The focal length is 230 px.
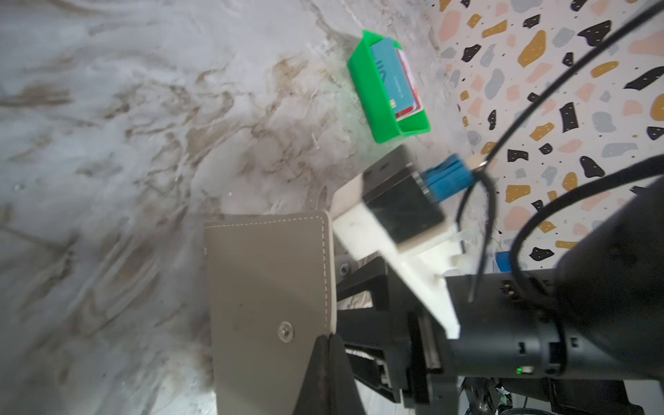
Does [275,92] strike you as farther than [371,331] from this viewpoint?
Yes

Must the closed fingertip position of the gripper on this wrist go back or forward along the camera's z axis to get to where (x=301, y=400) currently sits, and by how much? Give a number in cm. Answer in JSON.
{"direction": "back", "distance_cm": 3.0}

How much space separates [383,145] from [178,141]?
25.0 cm

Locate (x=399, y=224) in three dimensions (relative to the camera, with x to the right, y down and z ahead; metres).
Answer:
(0.029, 0.003, 0.095)

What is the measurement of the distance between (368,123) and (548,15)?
517mm

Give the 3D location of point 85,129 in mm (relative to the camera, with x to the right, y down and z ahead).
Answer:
(-144, -49, 138)

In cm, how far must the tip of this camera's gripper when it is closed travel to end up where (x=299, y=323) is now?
1.5

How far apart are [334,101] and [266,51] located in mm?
89

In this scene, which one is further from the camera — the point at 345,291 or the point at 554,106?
the point at 554,106

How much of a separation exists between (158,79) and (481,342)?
0.867ft

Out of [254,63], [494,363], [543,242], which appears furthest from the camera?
[543,242]

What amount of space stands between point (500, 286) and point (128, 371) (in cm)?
21.9

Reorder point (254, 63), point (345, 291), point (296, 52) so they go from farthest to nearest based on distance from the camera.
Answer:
point (296, 52) → point (254, 63) → point (345, 291)

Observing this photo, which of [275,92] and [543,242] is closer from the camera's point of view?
[275,92]

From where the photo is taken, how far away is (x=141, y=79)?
0.162m

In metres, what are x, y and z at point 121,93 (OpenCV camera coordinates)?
(-0.135, -0.077, 0.153)

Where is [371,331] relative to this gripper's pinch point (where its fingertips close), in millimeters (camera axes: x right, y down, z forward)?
(26, 11, 42)

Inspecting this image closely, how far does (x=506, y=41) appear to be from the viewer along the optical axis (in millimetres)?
540

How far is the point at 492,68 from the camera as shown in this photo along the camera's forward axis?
0.565 metres

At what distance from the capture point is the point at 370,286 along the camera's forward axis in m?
0.168

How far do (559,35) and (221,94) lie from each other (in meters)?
0.686

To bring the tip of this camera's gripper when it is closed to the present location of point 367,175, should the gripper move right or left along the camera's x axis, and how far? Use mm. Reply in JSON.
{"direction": "right", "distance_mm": 18}

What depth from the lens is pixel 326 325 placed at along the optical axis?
3.68 inches

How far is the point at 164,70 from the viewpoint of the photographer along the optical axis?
172 millimetres

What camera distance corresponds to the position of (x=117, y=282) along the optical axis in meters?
0.132

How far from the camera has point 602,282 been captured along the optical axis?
9.1 centimetres

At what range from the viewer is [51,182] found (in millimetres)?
125
